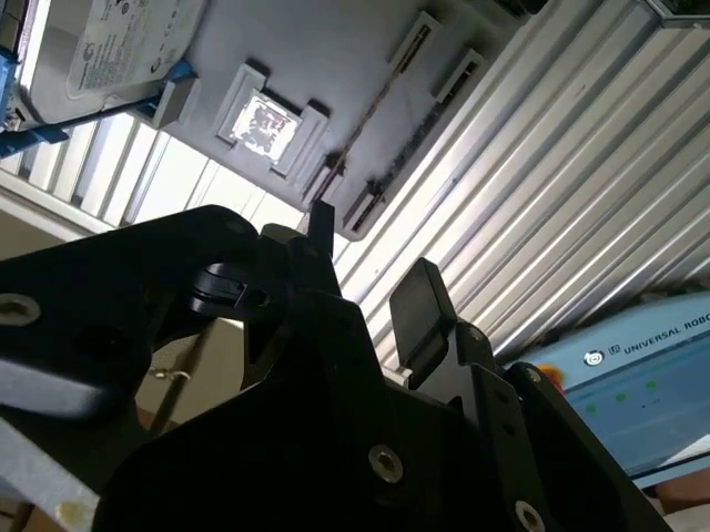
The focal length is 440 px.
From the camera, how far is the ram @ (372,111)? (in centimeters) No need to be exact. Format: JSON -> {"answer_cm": 30}
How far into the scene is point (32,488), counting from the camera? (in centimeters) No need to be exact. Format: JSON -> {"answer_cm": 6}
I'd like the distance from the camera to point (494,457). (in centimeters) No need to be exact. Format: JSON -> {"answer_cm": 7}
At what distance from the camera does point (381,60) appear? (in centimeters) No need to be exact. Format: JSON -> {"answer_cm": 28}
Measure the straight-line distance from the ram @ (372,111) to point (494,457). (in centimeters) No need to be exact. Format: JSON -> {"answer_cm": 26}
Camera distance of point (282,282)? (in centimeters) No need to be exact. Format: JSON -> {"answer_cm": 10}
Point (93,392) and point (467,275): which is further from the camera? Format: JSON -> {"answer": "point (467,275)"}
